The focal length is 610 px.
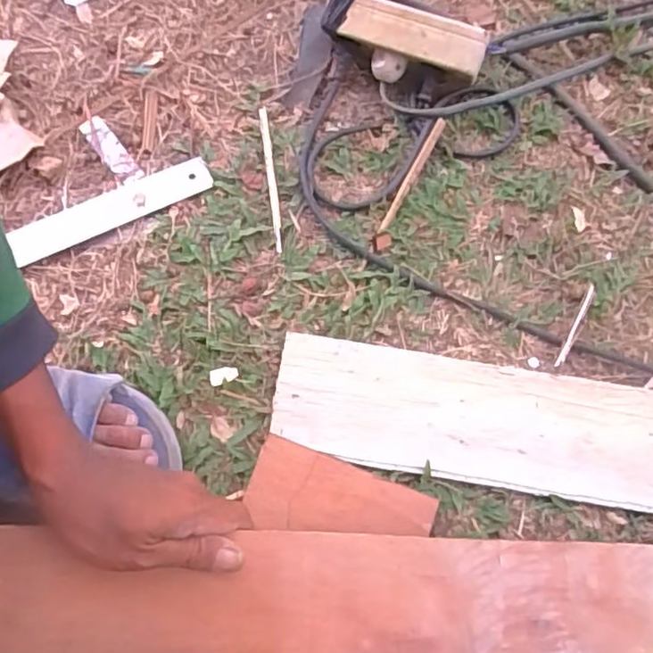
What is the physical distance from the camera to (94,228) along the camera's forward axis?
1.860 feet

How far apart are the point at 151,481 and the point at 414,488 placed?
203mm

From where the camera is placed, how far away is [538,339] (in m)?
0.528

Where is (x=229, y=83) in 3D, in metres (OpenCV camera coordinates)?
(-0.099, -0.248, 0.617)

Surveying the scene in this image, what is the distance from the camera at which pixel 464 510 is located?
1.572 feet

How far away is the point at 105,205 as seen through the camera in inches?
22.55

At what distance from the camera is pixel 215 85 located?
0.616 m

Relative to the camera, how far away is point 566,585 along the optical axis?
0.429 meters

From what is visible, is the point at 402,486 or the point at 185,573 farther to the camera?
the point at 402,486

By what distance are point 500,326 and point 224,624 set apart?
1.057 ft

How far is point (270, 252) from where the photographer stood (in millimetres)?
556

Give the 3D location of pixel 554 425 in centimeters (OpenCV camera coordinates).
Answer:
(18.6, 8.1, 49.5)

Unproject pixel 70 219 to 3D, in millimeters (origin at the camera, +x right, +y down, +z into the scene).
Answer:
(-240, -101, 569)

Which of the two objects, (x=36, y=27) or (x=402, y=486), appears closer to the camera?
(x=402, y=486)

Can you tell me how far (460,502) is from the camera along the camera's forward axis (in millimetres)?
480

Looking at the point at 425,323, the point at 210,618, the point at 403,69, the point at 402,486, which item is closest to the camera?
the point at 210,618

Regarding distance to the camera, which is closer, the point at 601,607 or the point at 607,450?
the point at 601,607

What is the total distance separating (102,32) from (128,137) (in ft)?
0.426

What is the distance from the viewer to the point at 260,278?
1.804 feet

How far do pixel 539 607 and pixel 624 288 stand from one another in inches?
11.22

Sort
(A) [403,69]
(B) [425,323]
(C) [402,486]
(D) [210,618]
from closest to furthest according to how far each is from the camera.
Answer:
1. (D) [210,618]
2. (C) [402,486]
3. (B) [425,323]
4. (A) [403,69]

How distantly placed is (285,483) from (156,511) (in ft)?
0.373

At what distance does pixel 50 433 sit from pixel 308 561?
0.195 m
